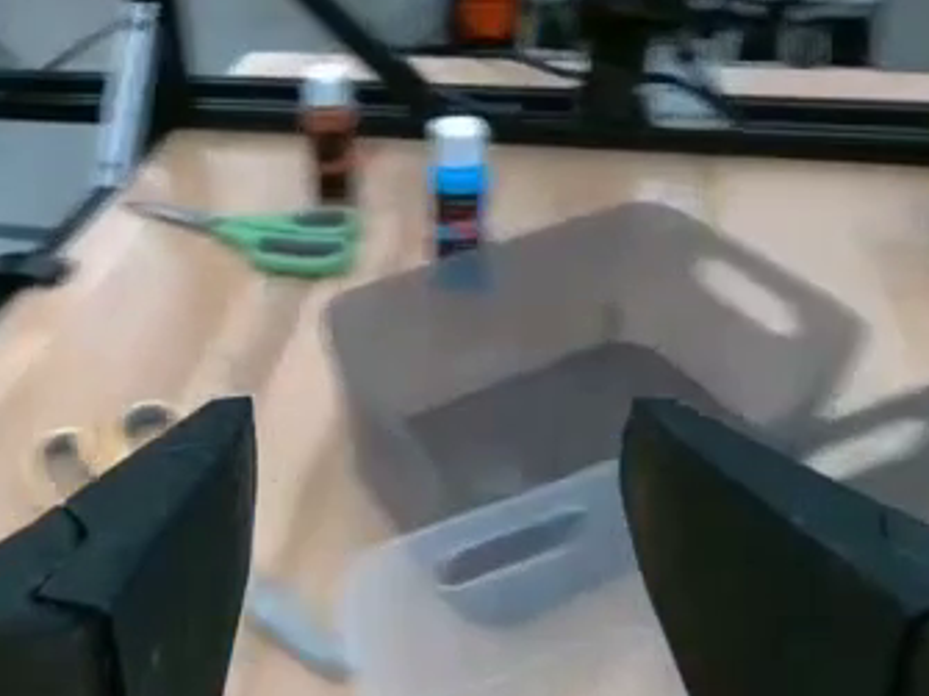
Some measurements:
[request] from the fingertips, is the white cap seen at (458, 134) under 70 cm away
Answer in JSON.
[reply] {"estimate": true}
